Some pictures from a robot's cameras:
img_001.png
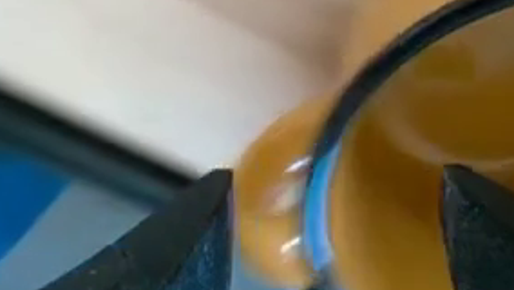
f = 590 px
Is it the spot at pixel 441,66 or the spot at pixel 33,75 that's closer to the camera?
the spot at pixel 441,66
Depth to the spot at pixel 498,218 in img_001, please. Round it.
about 8 cm
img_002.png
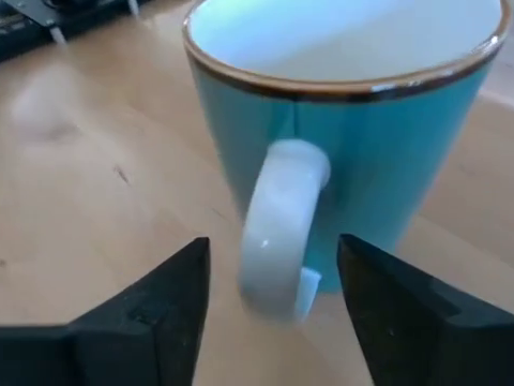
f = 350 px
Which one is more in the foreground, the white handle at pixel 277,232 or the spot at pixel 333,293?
the white handle at pixel 277,232
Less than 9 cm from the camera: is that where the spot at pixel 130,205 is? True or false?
false
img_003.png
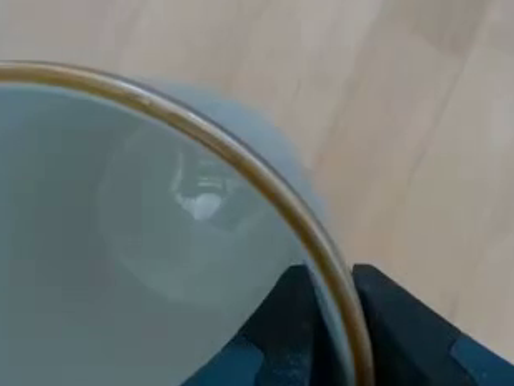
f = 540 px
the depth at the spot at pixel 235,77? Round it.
about 24 cm
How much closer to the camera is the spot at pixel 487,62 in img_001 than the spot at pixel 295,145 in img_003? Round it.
6 cm
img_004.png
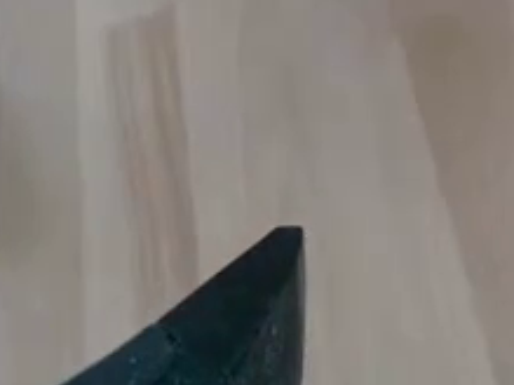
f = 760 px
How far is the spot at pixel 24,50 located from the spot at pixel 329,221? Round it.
about 18 cm
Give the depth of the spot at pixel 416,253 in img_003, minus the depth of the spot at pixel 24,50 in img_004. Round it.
-11 cm
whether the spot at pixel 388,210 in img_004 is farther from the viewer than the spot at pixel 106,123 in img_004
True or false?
false
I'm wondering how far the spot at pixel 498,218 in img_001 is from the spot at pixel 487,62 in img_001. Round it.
about 12 cm
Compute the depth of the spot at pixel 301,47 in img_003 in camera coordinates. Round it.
about 24 cm
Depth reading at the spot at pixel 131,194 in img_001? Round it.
about 25 cm
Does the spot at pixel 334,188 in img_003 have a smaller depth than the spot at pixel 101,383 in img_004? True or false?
false
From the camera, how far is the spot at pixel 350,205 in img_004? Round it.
about 28 cm
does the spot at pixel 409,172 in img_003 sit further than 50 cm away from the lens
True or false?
false
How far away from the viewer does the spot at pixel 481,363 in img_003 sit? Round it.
about 6 cm
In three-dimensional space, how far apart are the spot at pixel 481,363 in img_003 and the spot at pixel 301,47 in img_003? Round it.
about 20 cm
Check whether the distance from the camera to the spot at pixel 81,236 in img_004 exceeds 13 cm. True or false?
true
